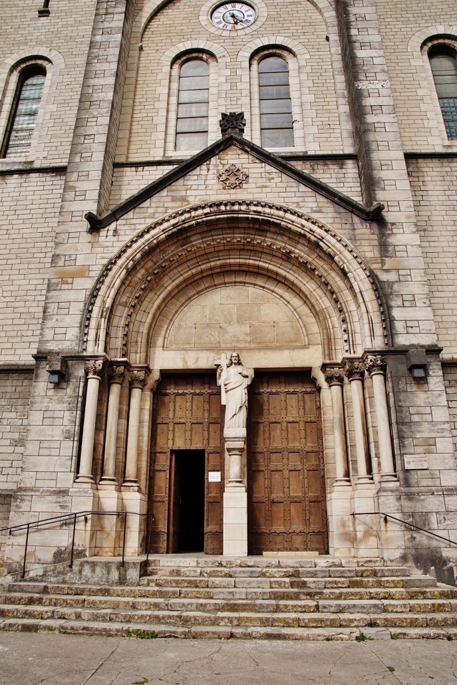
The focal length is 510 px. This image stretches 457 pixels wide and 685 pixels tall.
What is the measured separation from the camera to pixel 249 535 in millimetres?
9641

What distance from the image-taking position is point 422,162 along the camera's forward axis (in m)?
11.9

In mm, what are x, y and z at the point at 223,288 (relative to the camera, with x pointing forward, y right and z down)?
(11281, -103, -1199)

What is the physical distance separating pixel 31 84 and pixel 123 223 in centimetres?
691

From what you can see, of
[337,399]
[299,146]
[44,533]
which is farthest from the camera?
[299,146]

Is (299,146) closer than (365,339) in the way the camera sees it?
No

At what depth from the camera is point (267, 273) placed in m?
11.1

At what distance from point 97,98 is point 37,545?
9.59 m

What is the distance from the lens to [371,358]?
29.9 feet

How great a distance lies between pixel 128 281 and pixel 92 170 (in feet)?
9.11

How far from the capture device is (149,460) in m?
9.98

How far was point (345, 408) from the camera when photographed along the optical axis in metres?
9.64

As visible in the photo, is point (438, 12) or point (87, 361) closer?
point (87, 361)

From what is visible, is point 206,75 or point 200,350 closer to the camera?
point 200,350

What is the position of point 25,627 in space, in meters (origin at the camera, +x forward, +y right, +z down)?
(5.86, -2.32, 3.26)

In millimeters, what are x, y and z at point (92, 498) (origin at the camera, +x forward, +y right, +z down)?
(8484, -2255, 2592)

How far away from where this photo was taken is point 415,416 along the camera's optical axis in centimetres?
867

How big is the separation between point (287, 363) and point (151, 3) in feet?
37.4

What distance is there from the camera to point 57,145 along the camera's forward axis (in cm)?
1291

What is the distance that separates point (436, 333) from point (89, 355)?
22.3 ft

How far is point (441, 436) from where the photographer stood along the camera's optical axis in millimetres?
8508

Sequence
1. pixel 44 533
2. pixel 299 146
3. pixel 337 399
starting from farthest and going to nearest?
pixel 299 146
pixel 337 399
pixel 44 533

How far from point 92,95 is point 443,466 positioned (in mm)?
10809
